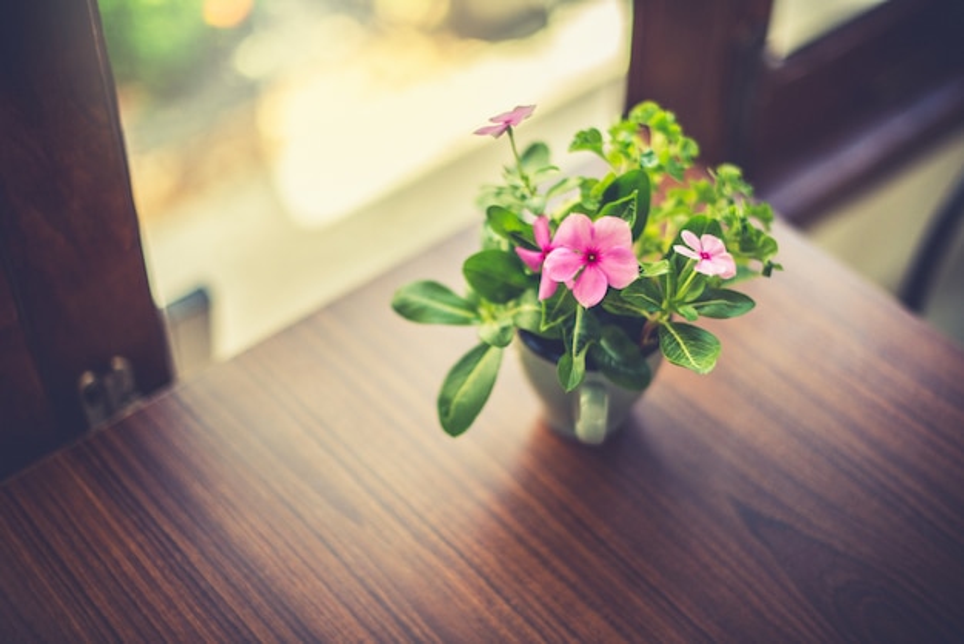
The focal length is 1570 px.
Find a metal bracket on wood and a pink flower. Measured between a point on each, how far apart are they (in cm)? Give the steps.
Metal bracket on wood: pixel (107, 392), depth ≈ 83.2 cm
Pink flower: pixel (592, 258), depth ≈ 65.6 cm
Difference across the image ≈ 25.4 cm
Depth difference = 83.2 - 65.6 = 17.6 cm
Straight-line distance = sqrt(difference across the image^2 + depth difference^2) = sqrt(25.4^2 + 17.6^2) = 30.9 cm
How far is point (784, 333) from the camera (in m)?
0.847
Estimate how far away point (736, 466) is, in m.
0.781
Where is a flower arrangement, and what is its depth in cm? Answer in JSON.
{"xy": [599, 259], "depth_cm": 65.5}
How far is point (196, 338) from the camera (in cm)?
107.4
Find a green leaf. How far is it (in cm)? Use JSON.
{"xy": [468, 389], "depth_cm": 71.4}
